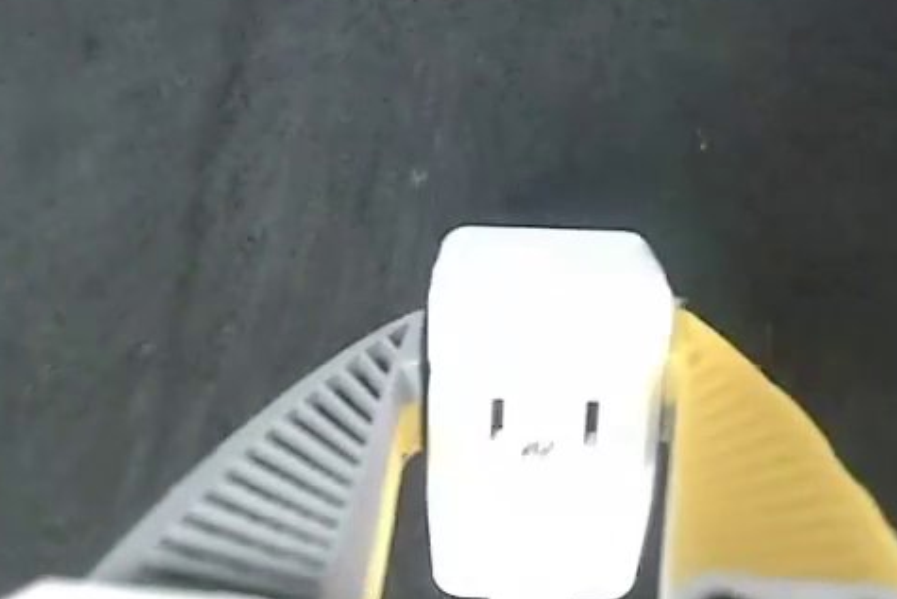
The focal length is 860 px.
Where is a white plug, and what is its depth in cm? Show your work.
Position in the image: (550, 322)
Opposite edges: (428, 428), (658, 435)
Apparent size = sqrt((658 - 428)^2 + (435 - 428)^2) = 230 px
Actual size: about 3.0 cm
Depth = focal length * actual size / apparent size = 860 * 3.0 / 230 = 11.2 cm
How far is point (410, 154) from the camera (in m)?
0.119
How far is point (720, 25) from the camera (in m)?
0.114
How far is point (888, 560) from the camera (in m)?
0.079
